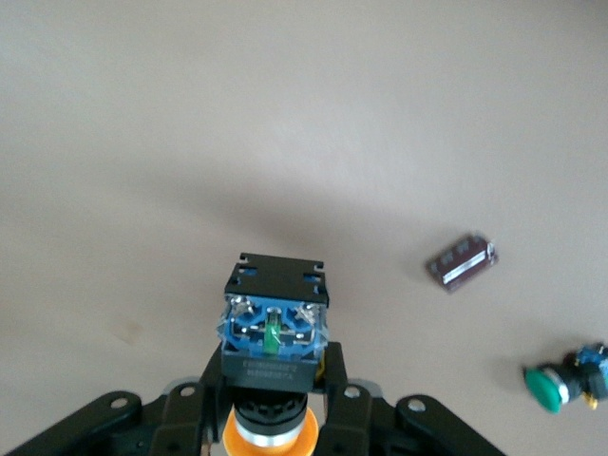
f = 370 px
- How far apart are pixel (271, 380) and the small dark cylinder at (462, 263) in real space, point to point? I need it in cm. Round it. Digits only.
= 23
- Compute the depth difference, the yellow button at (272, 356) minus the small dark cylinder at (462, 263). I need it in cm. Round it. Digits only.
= -18
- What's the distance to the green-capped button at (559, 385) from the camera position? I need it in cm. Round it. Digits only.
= 32
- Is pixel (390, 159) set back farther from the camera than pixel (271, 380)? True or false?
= true
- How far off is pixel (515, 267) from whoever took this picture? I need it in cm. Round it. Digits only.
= 33
